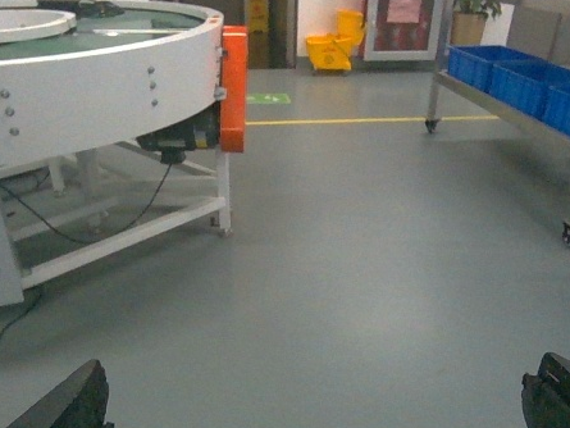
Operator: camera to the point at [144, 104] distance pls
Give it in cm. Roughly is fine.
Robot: about 147 cm
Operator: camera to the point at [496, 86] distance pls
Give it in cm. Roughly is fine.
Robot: about 275 cm
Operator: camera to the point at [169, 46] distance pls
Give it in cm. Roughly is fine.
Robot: about 150 cm
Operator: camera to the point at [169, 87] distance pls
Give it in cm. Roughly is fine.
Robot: about 154 cm
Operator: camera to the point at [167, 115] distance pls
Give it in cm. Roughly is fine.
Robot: about 155 cm
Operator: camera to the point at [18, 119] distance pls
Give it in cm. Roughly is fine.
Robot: about 125 cm
